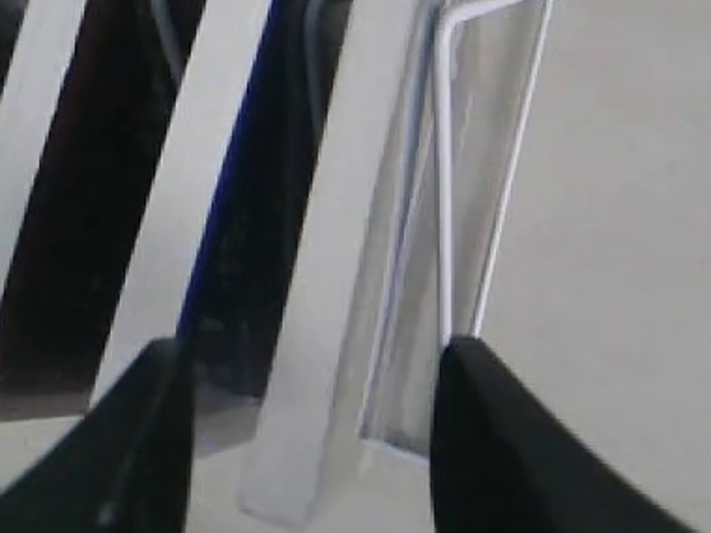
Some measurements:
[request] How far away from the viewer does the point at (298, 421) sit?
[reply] Looks like 13.7 cm.
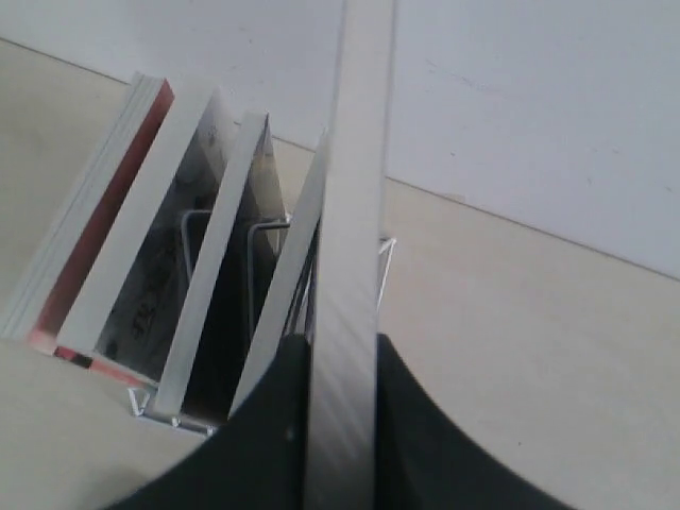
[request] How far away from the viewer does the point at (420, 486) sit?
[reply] Looks like 6.4 cm.
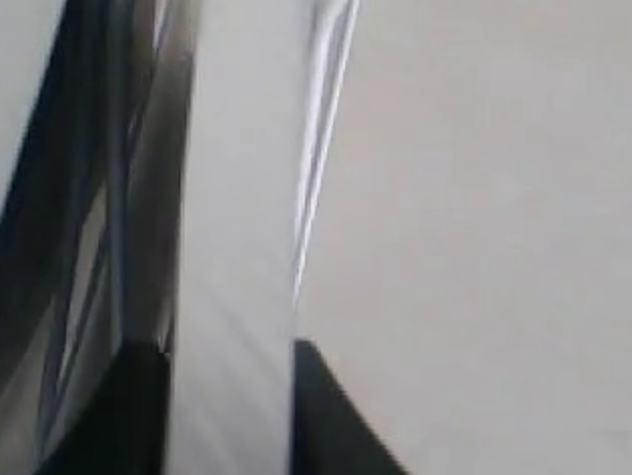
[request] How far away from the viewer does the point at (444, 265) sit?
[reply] Looks like 30.9 cm.
